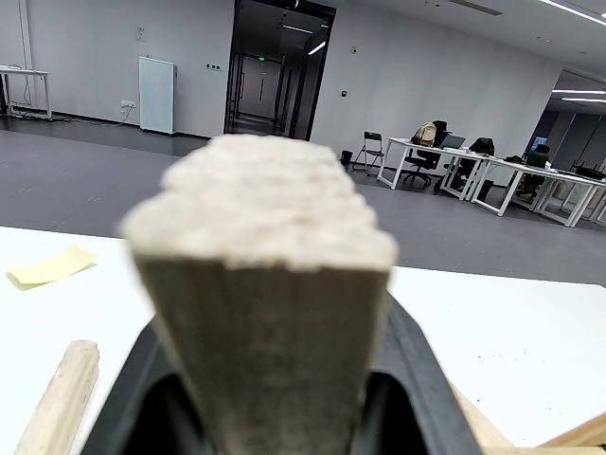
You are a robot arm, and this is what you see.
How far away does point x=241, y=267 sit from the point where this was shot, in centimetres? 4.0cm.
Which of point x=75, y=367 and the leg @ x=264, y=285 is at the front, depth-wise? The leg @ x=264, y=285.
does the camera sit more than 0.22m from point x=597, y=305 Yes.
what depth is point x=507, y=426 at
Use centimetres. 26.8cm.
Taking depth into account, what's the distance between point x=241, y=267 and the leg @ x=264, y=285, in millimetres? 4mm.
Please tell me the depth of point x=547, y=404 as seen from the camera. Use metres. 0.299m.
